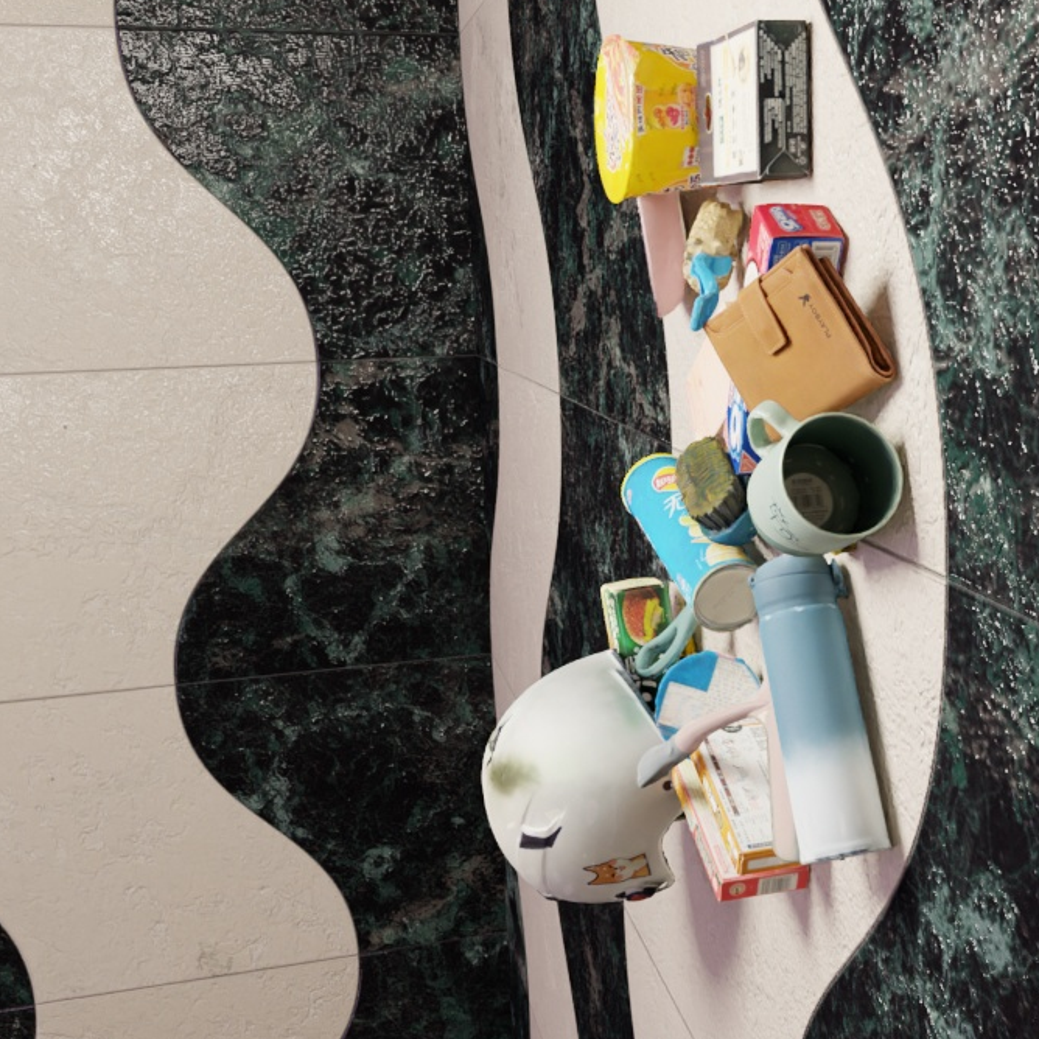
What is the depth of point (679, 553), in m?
1.245
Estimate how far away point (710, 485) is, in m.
1.190
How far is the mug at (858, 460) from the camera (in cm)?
96.0
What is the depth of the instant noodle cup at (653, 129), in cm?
119.9
